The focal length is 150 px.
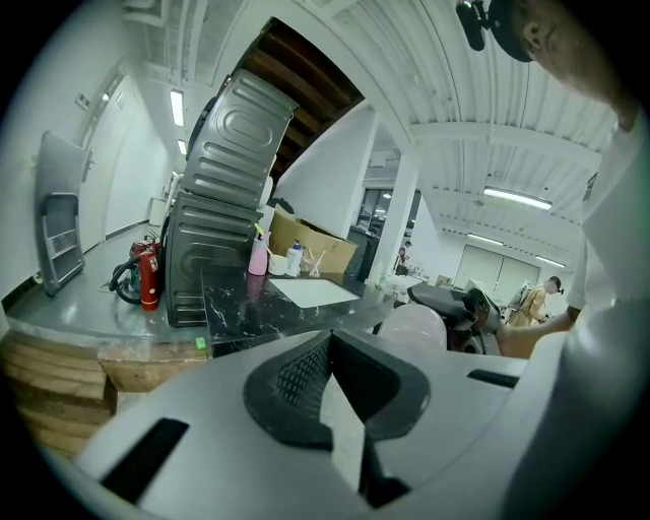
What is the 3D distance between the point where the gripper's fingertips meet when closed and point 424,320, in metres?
0.102

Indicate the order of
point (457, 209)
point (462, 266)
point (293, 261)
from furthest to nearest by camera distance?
1. point (462, 266)
2. point (457, 209)
3. point (293, 261)

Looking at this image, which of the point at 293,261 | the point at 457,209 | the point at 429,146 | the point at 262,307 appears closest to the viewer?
the point at 262,307

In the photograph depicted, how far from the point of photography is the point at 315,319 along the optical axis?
46.3 centimetres

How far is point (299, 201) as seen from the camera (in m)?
2.057

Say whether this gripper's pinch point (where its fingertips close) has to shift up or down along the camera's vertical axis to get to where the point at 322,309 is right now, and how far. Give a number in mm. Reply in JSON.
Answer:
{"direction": "down", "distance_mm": 135}

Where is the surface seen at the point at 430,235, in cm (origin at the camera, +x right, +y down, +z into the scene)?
(442.1, -101.4, 586.3)

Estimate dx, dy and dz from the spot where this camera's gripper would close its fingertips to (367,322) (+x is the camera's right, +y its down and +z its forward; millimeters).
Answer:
(193, 270, 621)

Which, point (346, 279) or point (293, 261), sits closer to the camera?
point (293, 261)

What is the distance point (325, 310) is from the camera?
0.550 m

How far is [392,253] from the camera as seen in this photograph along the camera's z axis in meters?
2.000

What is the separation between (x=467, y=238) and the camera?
4839 millimetres

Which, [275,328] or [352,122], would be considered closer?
[275,328]

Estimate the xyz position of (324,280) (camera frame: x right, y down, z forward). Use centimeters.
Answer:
(-1.8, 14.0, 96.1)

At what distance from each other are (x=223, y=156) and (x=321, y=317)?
0.975 m

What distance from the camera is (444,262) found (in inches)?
215.29

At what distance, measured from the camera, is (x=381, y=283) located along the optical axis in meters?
1.611

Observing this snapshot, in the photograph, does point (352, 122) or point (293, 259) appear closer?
point (293, 259)

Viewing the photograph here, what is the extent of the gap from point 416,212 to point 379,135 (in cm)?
373.3

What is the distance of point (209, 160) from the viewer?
63.4cm

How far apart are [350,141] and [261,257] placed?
1698 mm

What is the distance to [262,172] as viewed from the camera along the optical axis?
2.843 feet

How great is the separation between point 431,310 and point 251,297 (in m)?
0.499

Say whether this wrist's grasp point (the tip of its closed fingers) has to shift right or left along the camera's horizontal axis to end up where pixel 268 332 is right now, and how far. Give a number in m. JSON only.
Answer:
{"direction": "left", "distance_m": 0.149}

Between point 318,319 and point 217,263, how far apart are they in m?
0.779

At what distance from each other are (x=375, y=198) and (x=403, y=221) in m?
5.322

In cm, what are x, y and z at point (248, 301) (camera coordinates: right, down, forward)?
(-24.8, 13.4, 44.2)
